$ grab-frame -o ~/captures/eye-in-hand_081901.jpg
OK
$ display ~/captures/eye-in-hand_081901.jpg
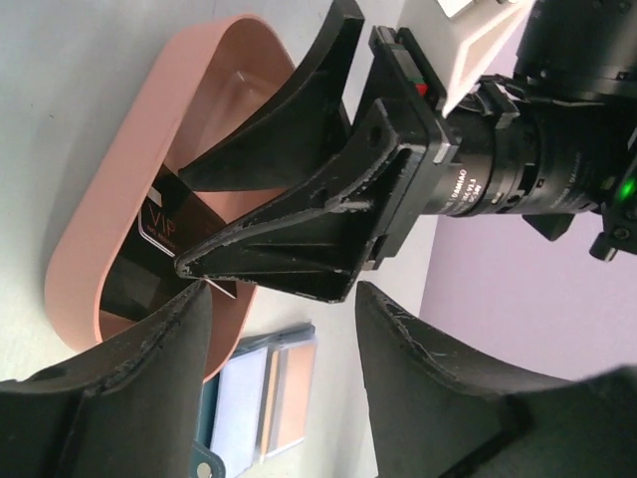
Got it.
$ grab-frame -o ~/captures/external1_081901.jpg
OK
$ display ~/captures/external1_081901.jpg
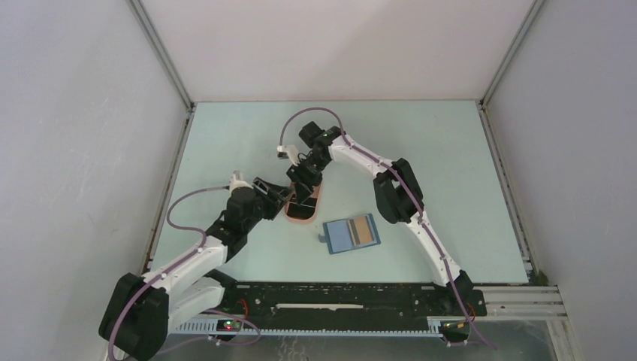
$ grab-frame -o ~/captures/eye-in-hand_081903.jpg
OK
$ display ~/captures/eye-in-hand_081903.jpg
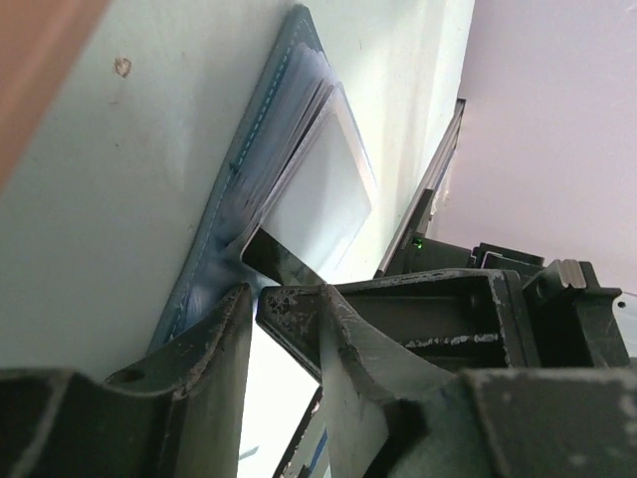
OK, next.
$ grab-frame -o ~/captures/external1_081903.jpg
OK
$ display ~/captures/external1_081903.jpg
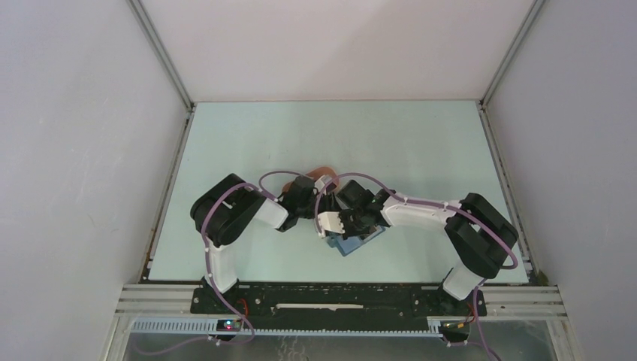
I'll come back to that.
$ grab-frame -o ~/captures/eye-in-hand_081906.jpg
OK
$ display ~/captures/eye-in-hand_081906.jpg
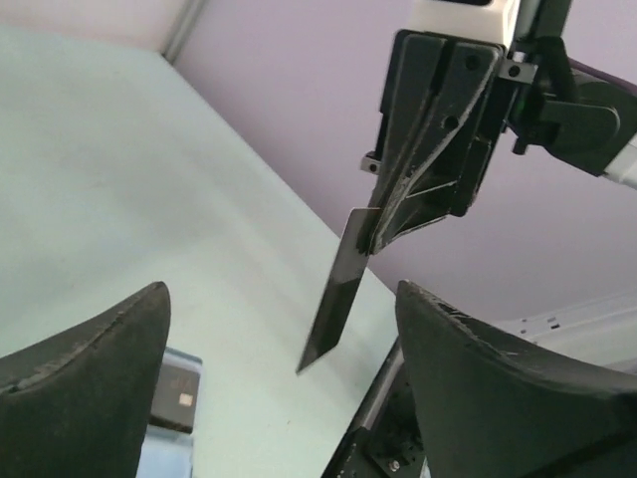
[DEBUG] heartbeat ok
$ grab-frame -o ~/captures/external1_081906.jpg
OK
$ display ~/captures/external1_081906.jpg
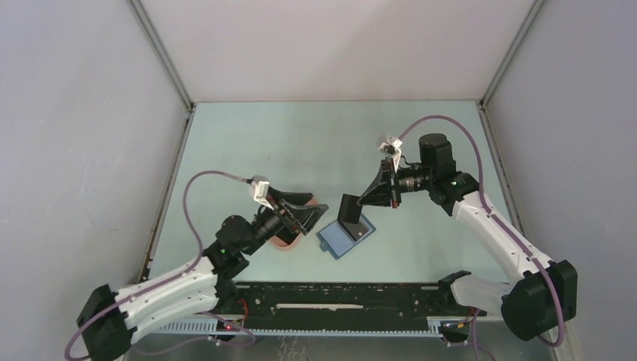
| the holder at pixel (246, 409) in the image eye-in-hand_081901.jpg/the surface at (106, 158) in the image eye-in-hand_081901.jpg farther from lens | the holder at pixel (246, 409) in the image eye-in-hand_081901.jpg |
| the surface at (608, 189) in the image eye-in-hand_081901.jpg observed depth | 21 cm |
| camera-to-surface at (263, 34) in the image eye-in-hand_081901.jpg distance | 23 cm |
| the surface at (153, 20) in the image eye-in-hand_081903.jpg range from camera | 8 cm |
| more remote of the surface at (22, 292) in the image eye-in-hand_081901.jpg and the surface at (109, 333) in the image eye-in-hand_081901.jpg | the surface at (109, 333) in the image eye-in-hand_081901.jpg |
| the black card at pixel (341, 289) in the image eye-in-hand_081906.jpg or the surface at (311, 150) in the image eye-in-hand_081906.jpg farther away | the surface at (311, 150) in the image eye-in-hand_081906.jpg |
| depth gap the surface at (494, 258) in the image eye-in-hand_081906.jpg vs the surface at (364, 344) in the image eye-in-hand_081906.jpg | 16 cm |
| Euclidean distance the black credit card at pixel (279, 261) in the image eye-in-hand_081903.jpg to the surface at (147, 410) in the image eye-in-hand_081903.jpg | 11 cm |
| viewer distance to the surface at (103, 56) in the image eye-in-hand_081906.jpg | 68 cm |
